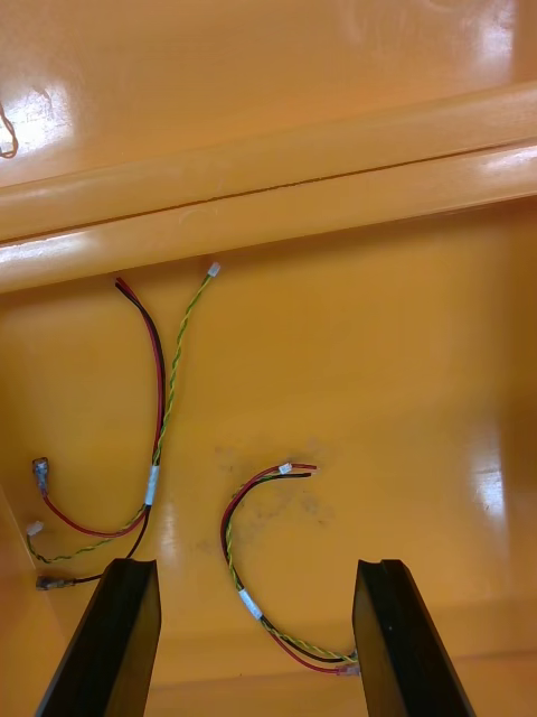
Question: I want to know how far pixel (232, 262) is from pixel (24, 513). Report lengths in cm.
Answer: 18.4 cm

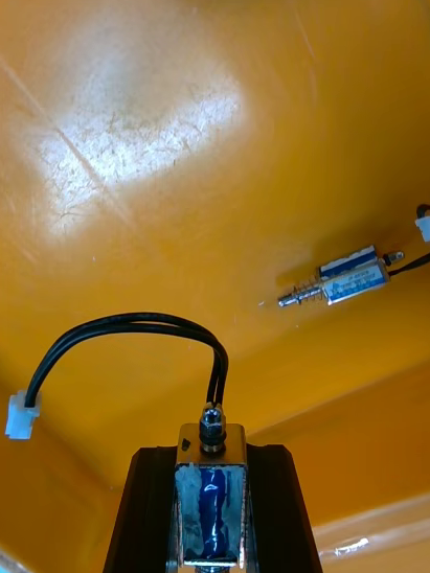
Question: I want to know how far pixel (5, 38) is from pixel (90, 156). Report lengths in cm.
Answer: 5.9 cm

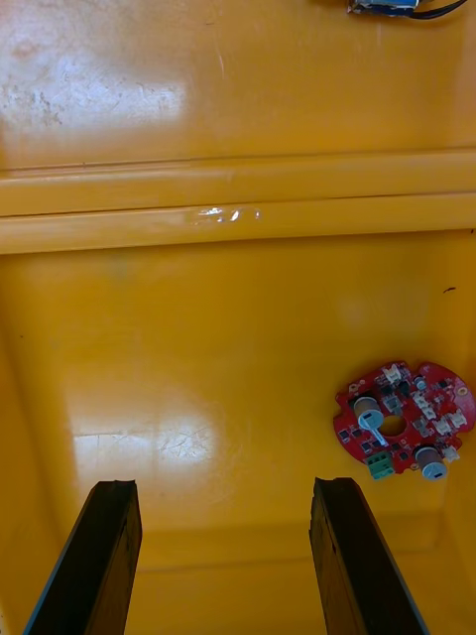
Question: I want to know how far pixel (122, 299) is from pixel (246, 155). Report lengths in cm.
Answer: 11.2 cm

